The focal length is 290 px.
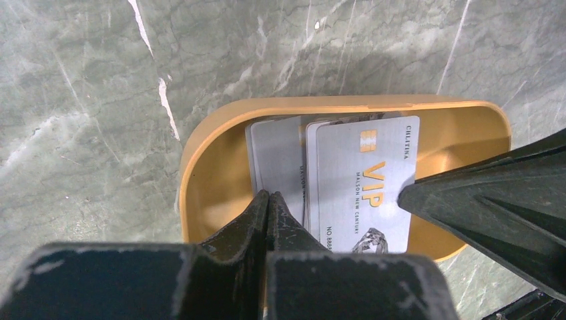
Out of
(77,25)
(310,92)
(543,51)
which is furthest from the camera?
(543,51)

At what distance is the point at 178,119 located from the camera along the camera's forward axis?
0.143 metres

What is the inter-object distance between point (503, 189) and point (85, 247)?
159mm

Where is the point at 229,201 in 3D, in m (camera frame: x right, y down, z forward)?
(-0.029, 0.022, 0.159)

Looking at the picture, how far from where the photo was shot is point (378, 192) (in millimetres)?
156

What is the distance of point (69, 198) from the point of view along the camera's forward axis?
0.451ft

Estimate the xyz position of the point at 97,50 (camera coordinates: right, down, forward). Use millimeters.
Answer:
(-79, -48, 122)

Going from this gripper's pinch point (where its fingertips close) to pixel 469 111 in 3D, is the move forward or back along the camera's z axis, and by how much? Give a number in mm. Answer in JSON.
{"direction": "forward", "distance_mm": 22}

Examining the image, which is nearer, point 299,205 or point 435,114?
point 299,205

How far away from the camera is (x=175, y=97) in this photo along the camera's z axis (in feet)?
0.456

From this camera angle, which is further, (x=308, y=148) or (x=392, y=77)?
(x=392, y=77)

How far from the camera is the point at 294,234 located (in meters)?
0.088

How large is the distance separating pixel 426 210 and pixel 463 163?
65 millimetres

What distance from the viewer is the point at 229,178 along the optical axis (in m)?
0.154

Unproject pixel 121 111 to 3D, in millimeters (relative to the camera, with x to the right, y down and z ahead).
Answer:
(-75, -24, 133)

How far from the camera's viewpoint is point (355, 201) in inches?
6.12

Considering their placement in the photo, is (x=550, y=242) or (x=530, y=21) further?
(x=530, y=21)

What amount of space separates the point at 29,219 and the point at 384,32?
208 mm

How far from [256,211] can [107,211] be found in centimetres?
8.7

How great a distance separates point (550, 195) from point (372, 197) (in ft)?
0.246

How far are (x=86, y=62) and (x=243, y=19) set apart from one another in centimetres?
7.2

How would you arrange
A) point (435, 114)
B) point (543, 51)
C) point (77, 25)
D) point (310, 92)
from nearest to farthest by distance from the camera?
point (77, 25), point (310, 92), point (435, 114), point (543, 51)

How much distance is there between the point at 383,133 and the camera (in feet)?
0.474

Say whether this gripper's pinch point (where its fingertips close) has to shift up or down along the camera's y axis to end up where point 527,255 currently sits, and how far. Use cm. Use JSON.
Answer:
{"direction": "down", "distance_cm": 2.7}

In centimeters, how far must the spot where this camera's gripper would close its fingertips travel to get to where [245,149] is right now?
2.7

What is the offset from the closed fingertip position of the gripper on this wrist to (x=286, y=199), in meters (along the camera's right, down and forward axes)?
(0.008, 0.002, 0.000)

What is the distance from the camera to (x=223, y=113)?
12.3 cm
